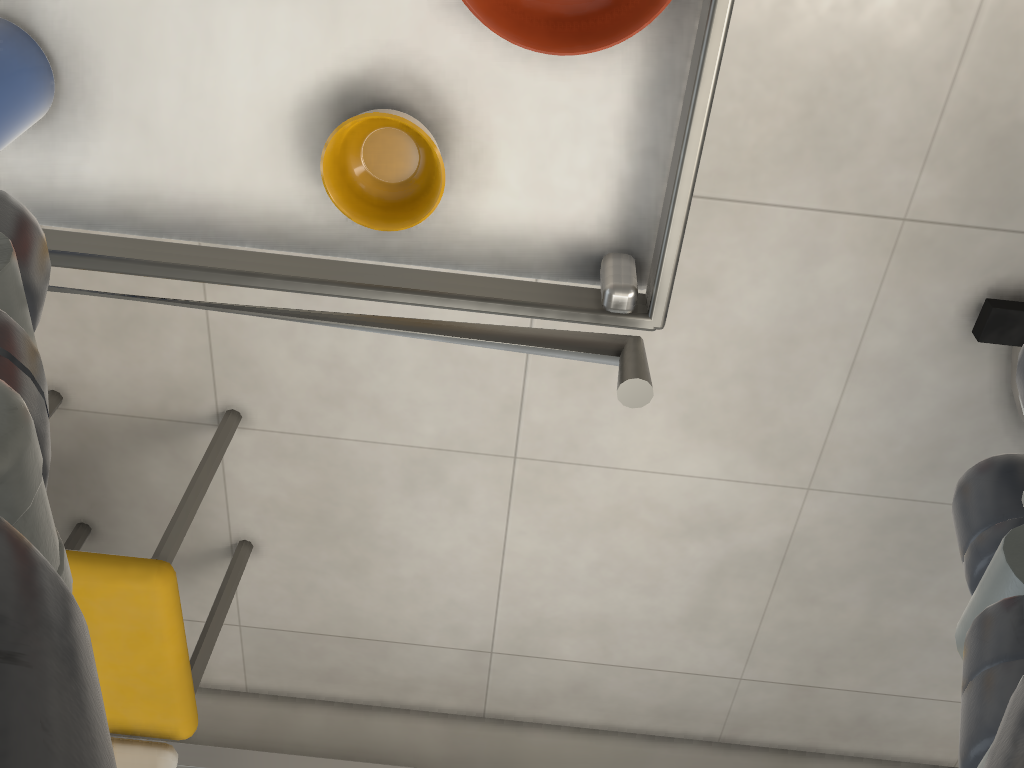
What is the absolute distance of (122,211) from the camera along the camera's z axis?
0.711 m

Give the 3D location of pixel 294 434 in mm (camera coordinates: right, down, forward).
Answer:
(-440, 102, 1938)

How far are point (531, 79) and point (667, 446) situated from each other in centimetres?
133.8

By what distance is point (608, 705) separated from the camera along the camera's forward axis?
7.781 feet

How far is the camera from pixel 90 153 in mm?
686

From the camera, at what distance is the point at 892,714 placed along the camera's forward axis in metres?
2.330

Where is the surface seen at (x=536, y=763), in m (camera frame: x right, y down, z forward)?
(0.060, 0.924, 2.333)

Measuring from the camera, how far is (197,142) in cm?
67.7

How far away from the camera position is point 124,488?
6.722 feet

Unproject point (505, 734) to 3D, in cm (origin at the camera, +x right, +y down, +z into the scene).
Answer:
(-1.6, 87.4, 239.1)

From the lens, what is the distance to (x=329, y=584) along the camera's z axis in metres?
2.182

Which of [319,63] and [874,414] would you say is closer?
[319,63]

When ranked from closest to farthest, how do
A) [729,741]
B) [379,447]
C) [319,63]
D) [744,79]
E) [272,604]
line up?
[319,63] → [744,79] → [379,447] → [272,604] → [729,741]

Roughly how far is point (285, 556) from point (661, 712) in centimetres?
100.3

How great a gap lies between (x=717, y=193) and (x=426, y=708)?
1510 millimetres

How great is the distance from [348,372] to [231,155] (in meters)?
1.177

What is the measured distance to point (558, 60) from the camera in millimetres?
630

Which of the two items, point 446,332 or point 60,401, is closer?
point 446,332

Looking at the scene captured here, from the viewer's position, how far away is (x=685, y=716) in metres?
2.379

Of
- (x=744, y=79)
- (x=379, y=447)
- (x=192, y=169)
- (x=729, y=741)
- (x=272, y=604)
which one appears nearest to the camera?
(x=192, y=169)

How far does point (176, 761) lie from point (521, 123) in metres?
1.502

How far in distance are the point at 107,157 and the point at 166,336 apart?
119.3 centimetres
